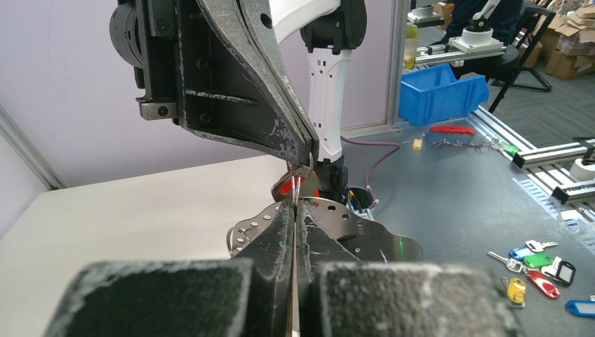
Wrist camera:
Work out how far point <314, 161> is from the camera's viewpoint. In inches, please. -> 5.7 inches
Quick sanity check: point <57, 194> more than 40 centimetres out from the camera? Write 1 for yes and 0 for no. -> 1
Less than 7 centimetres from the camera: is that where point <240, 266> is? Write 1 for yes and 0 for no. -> 1
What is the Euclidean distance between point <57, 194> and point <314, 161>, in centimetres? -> 96.9 centimetres
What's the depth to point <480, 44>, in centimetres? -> 122.1 centimetres
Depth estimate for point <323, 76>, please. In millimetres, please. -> 495 millimetres
